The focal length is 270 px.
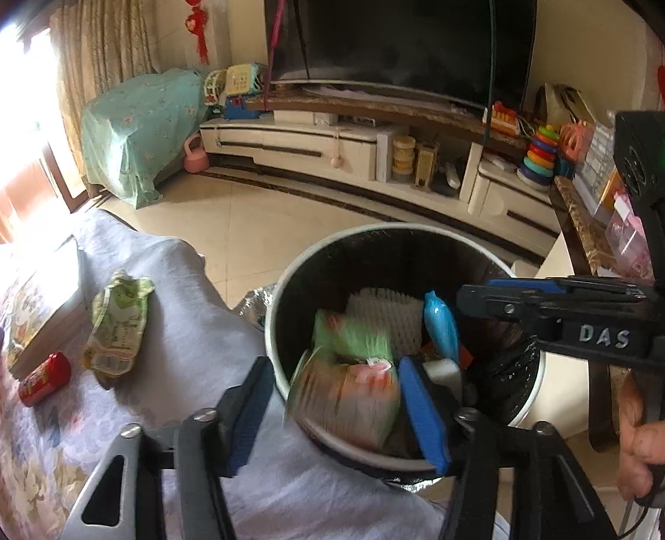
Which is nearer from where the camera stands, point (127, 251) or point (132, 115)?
point (127, 251)

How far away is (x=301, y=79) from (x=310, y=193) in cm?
61.6

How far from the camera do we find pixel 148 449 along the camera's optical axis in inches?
2.22

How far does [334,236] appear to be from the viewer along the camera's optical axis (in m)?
0.24

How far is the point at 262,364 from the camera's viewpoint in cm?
10.4

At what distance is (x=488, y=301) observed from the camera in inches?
4.98

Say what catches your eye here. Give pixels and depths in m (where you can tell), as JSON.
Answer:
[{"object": "small red can", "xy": [44, 379]}, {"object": "round trash bin", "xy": [274, 325], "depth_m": 0.175}, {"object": "grey-covered sofa", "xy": [164, 299], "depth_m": 0.213}, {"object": "green milk carton", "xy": [346, 387], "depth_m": 0.144}, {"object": "white foam net", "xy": [386, 314]}, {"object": "crumpled green pouch", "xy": [118, 330], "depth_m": 0.172}]

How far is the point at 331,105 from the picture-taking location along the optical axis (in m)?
0.99

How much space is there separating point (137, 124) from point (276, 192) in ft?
3.28

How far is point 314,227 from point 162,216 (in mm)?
849

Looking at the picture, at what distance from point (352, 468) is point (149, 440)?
0.390 feet

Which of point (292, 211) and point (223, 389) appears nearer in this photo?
point (223, 389)

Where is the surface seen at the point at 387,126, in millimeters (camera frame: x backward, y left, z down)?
(-1046, -227, -612)

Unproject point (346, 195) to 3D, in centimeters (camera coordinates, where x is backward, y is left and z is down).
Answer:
(-122.6, -6.0, -33.8)

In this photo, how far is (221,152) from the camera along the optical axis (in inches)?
57.06

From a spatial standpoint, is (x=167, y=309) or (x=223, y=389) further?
(x=167, y=309)

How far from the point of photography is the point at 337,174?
1172 mm

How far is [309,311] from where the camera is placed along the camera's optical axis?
0.22m
